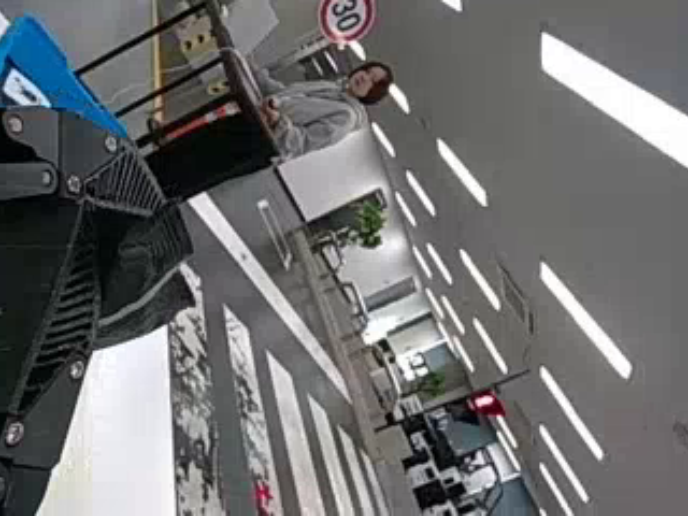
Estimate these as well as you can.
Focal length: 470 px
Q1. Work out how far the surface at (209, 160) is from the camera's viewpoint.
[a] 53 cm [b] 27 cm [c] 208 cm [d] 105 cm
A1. c

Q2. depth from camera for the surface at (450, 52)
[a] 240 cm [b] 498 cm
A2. b

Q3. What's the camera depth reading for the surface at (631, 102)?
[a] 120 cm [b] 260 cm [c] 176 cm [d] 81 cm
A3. b

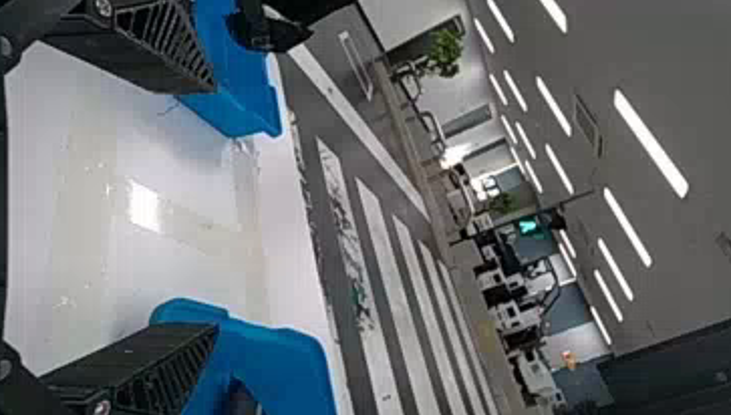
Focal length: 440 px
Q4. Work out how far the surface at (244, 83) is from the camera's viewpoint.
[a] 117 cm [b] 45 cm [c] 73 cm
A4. c

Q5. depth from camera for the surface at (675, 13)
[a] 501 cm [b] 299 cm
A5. b

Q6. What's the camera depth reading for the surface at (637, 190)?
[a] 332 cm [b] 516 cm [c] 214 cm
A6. b

